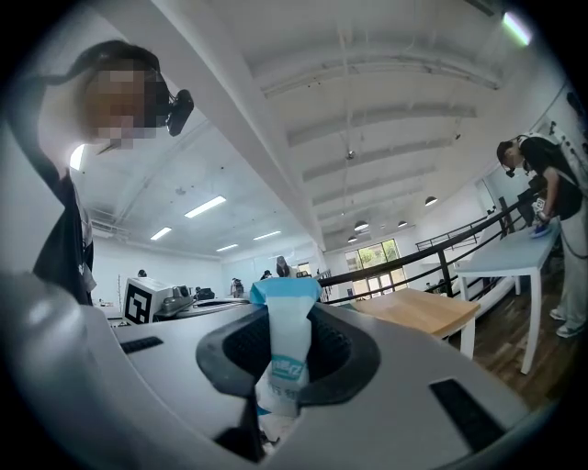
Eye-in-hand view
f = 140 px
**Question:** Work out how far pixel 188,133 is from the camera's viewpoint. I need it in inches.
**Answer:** 67.6

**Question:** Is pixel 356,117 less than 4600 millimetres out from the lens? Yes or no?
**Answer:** yes

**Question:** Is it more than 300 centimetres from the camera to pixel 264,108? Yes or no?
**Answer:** no

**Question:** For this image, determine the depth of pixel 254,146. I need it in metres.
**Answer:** 1.077

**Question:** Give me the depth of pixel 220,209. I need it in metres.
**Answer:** 4.600

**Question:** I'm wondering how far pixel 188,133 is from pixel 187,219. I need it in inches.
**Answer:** 147.3

